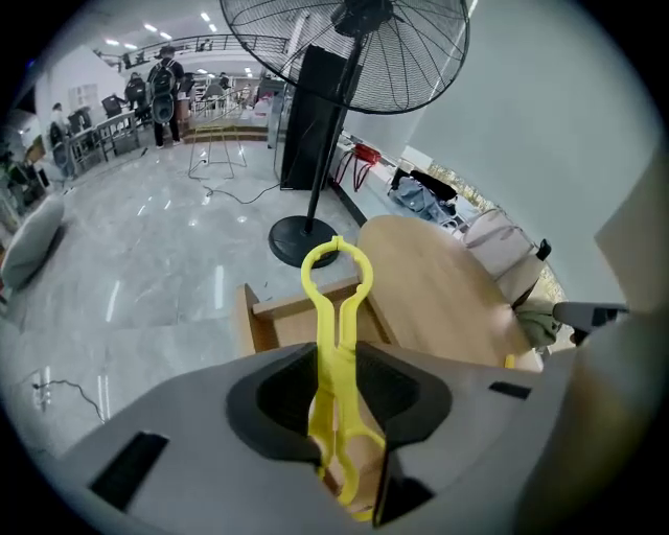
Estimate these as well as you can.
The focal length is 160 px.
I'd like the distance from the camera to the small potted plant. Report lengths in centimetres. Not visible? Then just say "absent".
absent

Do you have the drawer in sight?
yes

